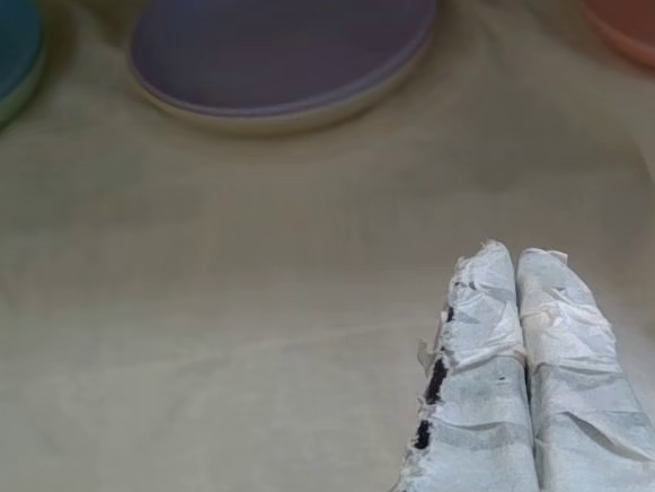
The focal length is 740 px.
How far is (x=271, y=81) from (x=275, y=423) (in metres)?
0.210

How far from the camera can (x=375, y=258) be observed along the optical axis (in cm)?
40.7

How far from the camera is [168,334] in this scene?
0.419m

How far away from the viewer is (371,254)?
408mm

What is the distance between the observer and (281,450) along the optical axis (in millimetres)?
416

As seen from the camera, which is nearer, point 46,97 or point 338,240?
point 338,240

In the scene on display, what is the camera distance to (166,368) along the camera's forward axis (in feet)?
1.375

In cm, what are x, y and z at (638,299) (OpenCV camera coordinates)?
(17.6, 2.9, 39.4)

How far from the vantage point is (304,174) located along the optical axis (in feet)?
1.393

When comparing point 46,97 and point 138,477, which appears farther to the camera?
point 46,97

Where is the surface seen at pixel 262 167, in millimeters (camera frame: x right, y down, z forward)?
(-35, -43, 429)

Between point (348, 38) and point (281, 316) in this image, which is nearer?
point (281, 316)

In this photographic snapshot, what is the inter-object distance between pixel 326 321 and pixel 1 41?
1.038 ft

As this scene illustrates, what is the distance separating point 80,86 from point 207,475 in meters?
0.260

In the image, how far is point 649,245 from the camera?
0.390 metres

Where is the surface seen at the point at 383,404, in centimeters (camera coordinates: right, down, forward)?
(3.2, 8.9, 40.6)

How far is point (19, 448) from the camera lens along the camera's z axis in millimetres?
419

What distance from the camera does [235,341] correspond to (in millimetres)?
414

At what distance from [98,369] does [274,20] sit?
261 millimetres

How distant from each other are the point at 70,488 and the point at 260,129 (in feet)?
0.730

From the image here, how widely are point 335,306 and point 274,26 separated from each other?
219 millimetres
